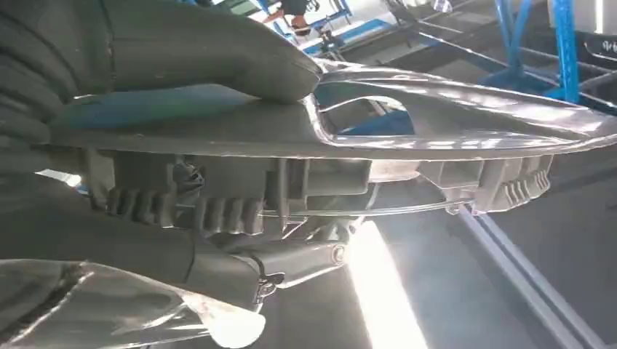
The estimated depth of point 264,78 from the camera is 83 mm.
